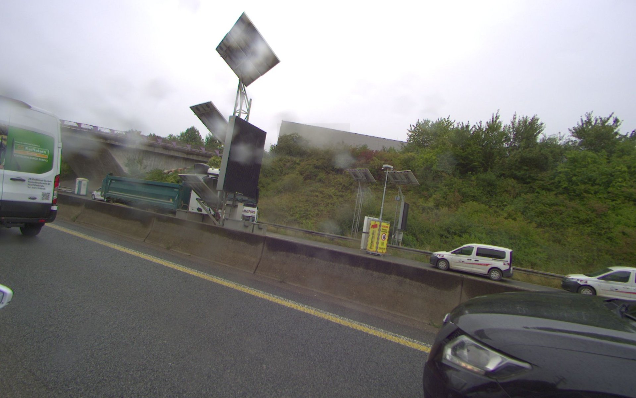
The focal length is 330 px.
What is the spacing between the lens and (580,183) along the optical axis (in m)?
26.8

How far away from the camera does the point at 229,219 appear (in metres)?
8.84

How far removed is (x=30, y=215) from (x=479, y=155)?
33892 mm

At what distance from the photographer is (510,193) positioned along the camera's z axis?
30.0 meters

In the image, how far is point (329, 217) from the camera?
95.6 feet

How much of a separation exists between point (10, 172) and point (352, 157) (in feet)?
127

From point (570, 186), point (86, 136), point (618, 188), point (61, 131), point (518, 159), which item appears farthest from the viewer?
point (86, 136)

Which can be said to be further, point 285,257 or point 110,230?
point 110,230

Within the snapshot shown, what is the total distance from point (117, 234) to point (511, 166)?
32.6 meters

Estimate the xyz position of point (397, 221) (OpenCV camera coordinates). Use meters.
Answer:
(6.24, 1.04, 26.19)

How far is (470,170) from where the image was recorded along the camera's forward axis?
34442mm

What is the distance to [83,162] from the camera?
56865 millimetres

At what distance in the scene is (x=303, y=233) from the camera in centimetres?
2794

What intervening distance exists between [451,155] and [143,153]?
4529cm

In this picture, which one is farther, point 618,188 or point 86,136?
point 86,136

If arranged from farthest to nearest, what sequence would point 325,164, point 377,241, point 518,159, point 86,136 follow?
point 86,136 → point 325,164 → point 518,159 → point 377,241

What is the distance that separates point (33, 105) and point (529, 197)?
3156cm

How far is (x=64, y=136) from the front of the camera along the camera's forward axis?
7.15 m

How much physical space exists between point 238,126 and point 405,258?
17.0 m

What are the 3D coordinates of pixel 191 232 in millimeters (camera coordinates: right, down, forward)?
(-3231, 612, 8274)

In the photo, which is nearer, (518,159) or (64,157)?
(64,157)

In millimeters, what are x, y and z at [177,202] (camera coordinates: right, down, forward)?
(-5986, -219, 13764)

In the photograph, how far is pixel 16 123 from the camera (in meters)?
6.39
